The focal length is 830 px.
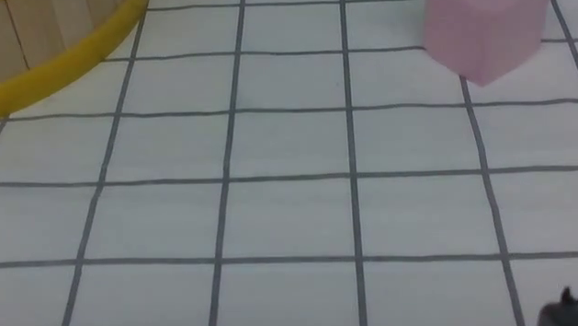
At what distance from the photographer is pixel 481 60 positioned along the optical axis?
343 millimetres

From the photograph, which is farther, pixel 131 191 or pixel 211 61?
pixel 211 61

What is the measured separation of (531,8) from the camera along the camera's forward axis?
343 millimetres

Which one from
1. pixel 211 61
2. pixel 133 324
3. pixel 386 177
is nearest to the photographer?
pixel 133 324

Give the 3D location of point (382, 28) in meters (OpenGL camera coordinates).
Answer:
(0.043, 0.062, -0.384)

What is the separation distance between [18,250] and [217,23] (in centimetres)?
15.2

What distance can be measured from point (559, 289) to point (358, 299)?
65mm

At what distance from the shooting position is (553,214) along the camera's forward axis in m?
0.30

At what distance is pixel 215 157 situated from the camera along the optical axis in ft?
1.07

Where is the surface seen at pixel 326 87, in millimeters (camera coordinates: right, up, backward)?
(16, 32, -355)

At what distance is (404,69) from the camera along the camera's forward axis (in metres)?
0.36

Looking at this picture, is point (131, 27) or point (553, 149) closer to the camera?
point (553, 149)

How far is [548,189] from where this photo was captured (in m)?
0.31

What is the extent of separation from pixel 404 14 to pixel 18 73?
0.579 ft

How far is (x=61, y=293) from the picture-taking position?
0.28 meters

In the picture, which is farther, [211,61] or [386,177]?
[211,61]

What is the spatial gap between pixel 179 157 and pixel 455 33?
0.409 ft

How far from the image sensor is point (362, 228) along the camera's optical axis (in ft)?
0.97

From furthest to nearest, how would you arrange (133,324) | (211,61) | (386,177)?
(211,61), (386,177), (133,324)

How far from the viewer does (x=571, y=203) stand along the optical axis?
0.987 feet

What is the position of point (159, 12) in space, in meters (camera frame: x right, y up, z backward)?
(-0.063, 0.073, -0.405)

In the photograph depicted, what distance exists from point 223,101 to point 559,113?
0.445ft

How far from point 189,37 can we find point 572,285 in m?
0.20
